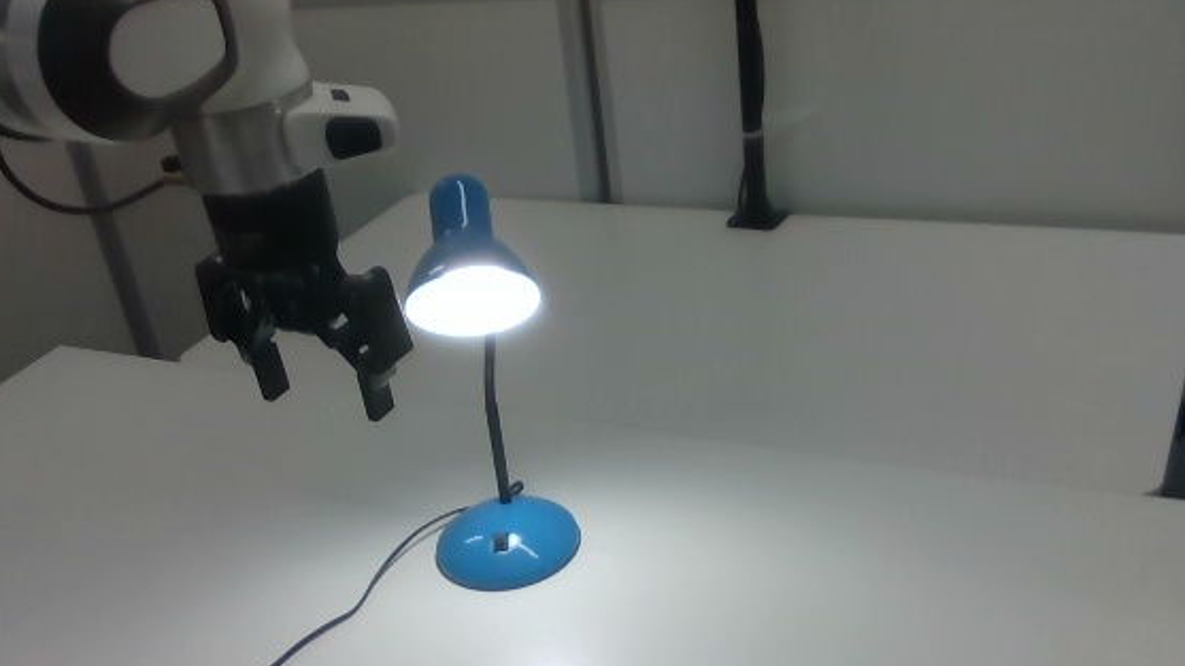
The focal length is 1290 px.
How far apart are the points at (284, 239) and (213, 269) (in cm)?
9.6
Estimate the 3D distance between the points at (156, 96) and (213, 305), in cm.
22.4
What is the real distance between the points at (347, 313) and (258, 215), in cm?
9.7
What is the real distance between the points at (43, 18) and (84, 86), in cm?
3.5
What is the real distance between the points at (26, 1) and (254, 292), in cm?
24.4
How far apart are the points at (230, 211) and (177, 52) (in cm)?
12.4
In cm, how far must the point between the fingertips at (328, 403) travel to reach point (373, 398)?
5.2
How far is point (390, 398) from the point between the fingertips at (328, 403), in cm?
5.6
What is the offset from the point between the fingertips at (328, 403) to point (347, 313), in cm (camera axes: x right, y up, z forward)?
2.0, 5.5, -4.2
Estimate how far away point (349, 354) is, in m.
0.826
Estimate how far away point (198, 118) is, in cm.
73.0
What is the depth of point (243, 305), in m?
0.882
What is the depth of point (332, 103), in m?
0.760
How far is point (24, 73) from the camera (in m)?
0.638
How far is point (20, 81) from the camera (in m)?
0.643
